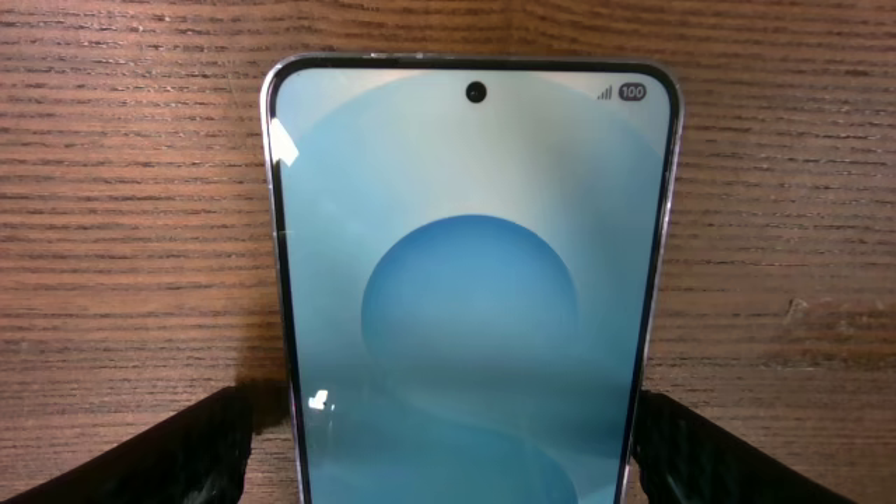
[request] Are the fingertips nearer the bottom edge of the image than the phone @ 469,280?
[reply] Yes.
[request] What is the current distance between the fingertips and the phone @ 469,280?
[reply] Measured at the fingertips, my distance to the phone @ 469,280 is 3 centimetres.
